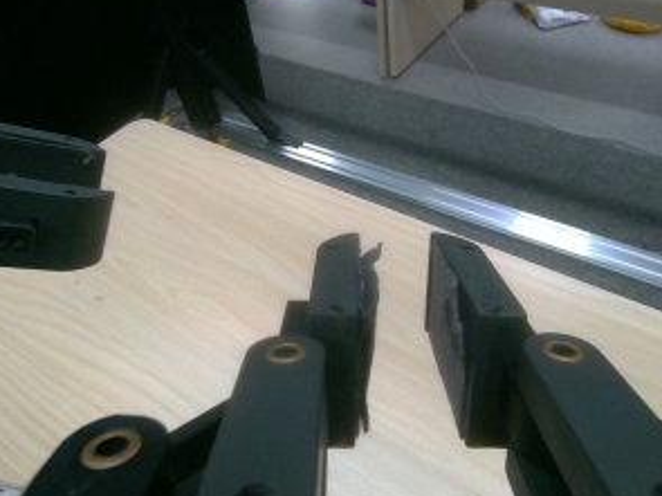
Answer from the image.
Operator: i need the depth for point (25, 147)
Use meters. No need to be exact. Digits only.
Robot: 0.16
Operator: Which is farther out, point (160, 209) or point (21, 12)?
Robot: point (21, 12)
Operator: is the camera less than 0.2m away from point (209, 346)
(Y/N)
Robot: N.
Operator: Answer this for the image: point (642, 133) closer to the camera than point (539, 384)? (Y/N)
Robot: N.
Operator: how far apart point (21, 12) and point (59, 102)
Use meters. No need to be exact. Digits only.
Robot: 0.21
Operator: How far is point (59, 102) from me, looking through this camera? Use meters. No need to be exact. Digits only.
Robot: 1.21
